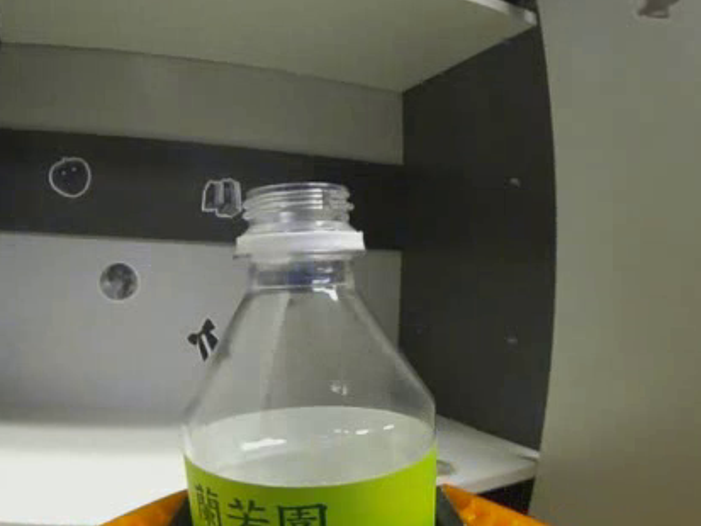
Q: Estimate how far the spot at pixel (428, 518) lies from the spot at pixel (335, 65) in the physical scene. I need it in millimetres.
A: 580
Q: Give me the range from the camera to the spot at pixel (167, 194). I need it in millimetres.
A: 551
Q: How far off is the spot at pixel (28, 146) from the spot at pixel (635, 492) (millimetres)?
A: 656
Q: The spot at pixel (41, 2): how much farther than the spot at pixel (635, 492) (millimetres)?
A: 57
